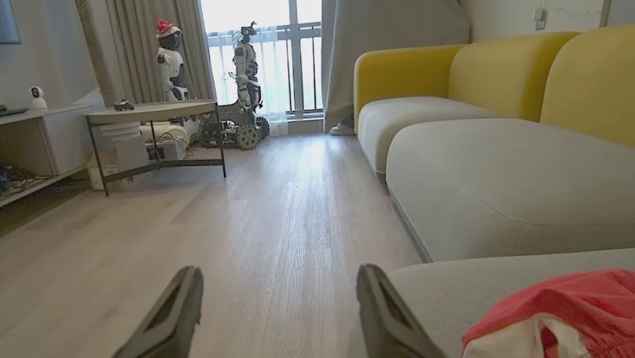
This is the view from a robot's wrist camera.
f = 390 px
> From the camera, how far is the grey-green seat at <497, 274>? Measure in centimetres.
48.4
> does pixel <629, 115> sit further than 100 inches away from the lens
nope
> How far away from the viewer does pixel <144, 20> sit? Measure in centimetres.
323.0
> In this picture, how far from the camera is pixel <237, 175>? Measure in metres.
2.356
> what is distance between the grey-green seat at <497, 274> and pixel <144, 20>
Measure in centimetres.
351.4
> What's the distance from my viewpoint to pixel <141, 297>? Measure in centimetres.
108.4
